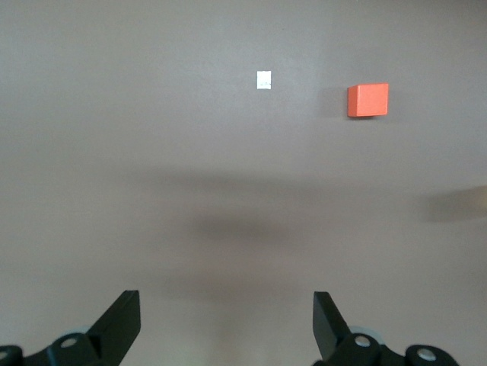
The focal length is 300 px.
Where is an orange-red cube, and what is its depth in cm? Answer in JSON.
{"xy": [367, 98], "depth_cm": 46.7}
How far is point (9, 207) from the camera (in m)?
0.570
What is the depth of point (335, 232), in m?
0.568
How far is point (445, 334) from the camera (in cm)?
61.3
